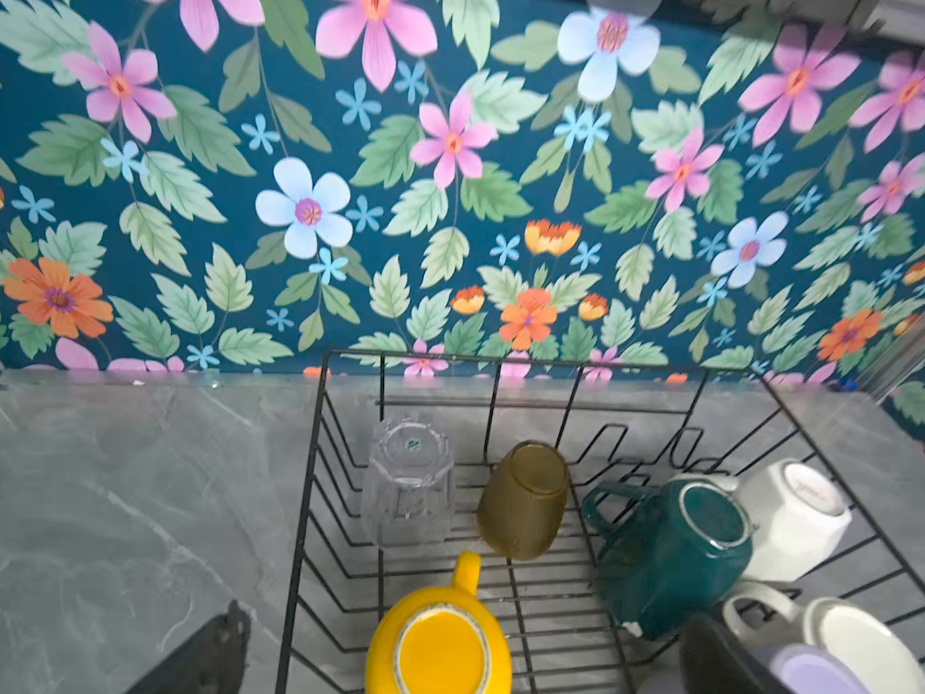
Q: If the white mug at <794, 516> should be pushed toward the yellow mug at <437, 673>, do the fingers go on its right or left side in the camera image? Format: JSON
A: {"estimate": "right"}
Q: Trimming a strip off just one side edge, which side, right or left, would you crop to cut out the dark-green mug at <671, 557> but keep the cream mug at <864, 659>? Format: JSON
A: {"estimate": "left"}
Q: Seen from the wrist camera, if the white mug at <794, 516> were carried over to a box held by the gripper, which way would the white mug at <794, 516> move, right or left? Format: JSON
A: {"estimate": "left"}
Q: After rotating the image a quarter turn to the left, would the yellow mug at <437, 673> sit above or below the cream mug at <864, 659>? Format: JSON
A: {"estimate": "below"}
Q: Could the gripper sweep through the whole right half of the photo and hit the dark-green mug at <671, 557>? Format: JSON
A: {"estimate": "yes"}
